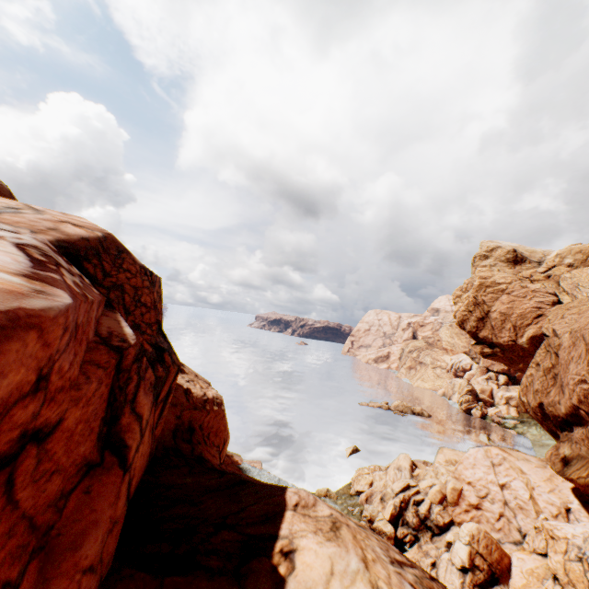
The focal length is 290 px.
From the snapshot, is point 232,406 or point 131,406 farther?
point 232,406

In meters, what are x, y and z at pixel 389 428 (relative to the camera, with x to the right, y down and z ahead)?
(19.67, 27.65, 60.81)

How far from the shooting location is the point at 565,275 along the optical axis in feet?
163

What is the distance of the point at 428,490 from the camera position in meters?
30.8

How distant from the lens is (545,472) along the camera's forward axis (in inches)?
1011

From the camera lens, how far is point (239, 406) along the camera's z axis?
6188 cm

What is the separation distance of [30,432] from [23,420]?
493 mm

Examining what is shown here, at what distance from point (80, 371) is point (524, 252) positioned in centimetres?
7943

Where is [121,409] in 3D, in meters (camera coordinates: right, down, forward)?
(-4.16, 2.75, 7.06)

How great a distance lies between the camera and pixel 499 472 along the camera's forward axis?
90.5 ft

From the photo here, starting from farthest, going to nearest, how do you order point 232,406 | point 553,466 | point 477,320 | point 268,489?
point 232,406, point 477,320, point 553,466, point 268,489

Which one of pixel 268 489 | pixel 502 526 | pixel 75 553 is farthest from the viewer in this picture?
pixel 502 526

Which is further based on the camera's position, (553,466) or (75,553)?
(553,466)

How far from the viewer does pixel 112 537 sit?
6199 millimetres

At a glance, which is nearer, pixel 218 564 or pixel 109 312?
pixel 218 564

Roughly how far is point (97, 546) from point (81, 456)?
1.61 metres

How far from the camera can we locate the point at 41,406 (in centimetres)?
421

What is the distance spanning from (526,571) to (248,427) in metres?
39.6

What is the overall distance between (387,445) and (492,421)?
131 feet

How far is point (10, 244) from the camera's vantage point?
227 inches

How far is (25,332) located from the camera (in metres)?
3.58

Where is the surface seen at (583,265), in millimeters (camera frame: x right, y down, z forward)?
(50423, -5066, 51469)

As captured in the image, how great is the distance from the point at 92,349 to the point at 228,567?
5.89 meters
